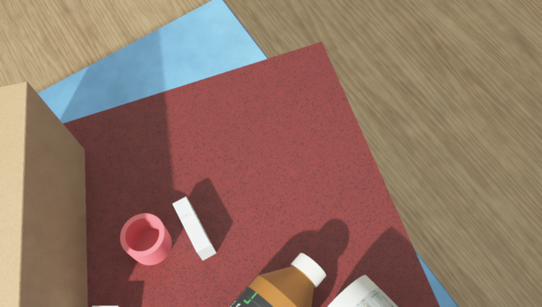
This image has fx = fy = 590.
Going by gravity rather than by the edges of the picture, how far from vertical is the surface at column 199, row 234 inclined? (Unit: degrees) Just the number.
90
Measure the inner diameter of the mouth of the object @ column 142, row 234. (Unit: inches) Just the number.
1.3
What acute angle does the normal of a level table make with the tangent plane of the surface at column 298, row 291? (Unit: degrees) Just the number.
48
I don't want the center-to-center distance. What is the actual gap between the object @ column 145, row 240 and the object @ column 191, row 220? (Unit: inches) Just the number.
0.6
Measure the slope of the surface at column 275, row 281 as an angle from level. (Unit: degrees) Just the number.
39
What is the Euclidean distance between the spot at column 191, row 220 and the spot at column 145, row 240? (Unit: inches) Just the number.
2.3
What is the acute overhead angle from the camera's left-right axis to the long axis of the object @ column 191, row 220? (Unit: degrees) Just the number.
61
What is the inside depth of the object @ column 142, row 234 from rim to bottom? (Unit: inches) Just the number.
1.2
